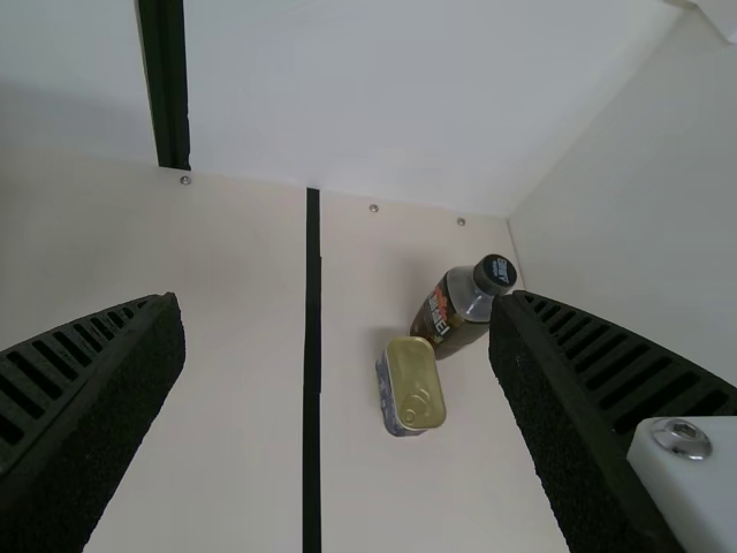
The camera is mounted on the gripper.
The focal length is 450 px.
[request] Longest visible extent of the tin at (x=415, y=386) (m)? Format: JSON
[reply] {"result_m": 0.102}
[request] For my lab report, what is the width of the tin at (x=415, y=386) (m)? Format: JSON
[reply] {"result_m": 0.066}
